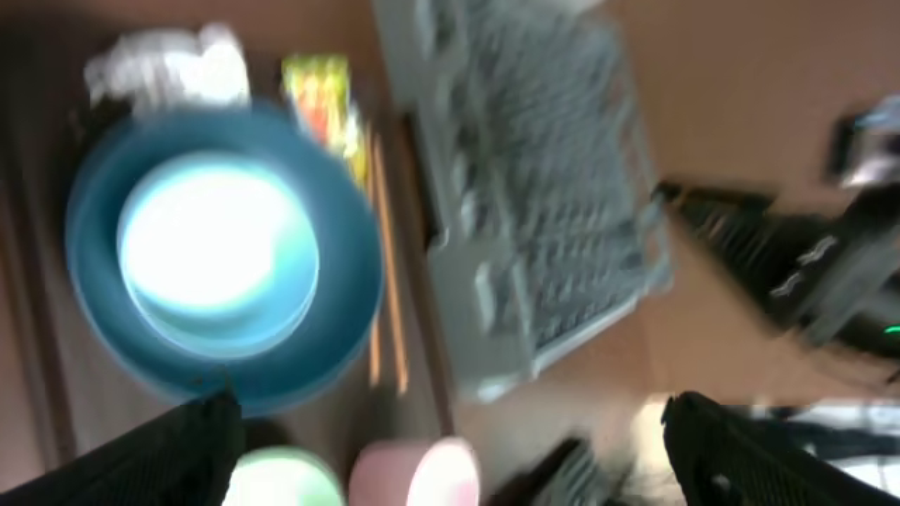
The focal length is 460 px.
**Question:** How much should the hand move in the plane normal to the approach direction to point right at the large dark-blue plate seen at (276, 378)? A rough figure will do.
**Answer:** 12 cm to the left, 14 cm down

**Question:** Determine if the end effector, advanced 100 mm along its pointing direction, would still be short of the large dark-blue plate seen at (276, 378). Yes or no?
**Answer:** Yes

